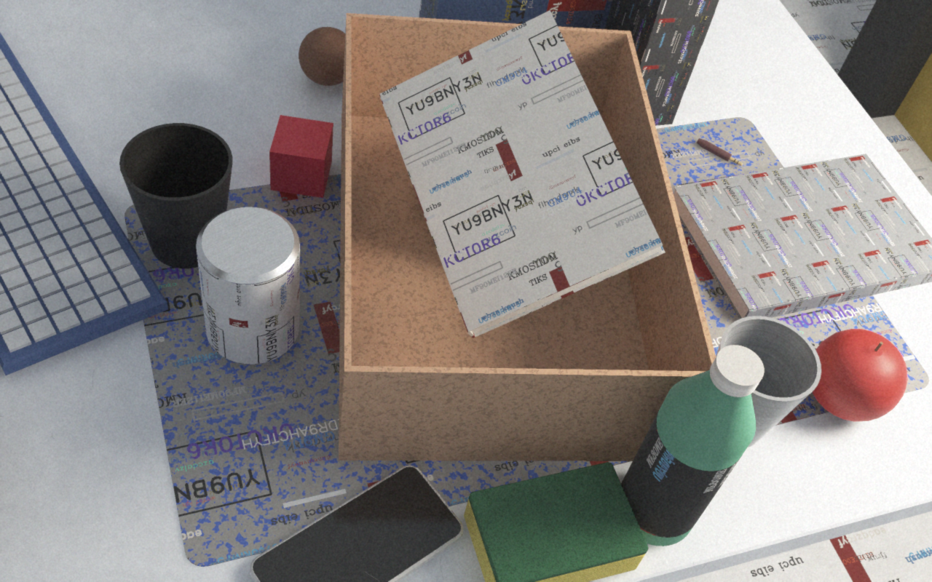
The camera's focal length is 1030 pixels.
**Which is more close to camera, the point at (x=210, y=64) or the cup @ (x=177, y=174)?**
the cup @ (x=177, y=174)

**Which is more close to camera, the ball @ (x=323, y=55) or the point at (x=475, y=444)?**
the point at (x=475, y=444)

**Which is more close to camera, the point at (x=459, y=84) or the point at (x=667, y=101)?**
the point at (x=459, y=84)

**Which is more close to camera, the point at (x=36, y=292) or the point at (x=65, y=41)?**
the point at (x=36, y=292)

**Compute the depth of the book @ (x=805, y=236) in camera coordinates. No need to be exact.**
roughly 0.96 m

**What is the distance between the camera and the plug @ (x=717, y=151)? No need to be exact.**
roughly 1.03 m

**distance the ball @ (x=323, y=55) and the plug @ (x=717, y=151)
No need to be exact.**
roughly 0.40 m

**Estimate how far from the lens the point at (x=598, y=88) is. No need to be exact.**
roughly 1.00 m

